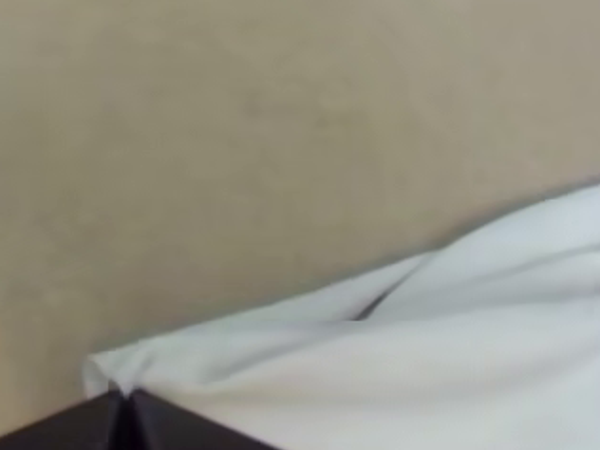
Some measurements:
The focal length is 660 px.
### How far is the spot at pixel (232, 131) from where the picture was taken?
Close to 24.4 centimetres.

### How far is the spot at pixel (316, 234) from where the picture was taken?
Close to 24.8 centimetres.

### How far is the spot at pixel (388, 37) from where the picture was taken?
Close to 29.7 centimetres.

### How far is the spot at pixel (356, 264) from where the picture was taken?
Close to 25.3 centimetres.

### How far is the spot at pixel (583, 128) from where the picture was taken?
Close to 35.3 centimetres.

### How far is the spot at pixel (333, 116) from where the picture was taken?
Close to 26.7 centimetres.

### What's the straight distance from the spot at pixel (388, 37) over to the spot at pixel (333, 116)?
About 5.9 centimetres.

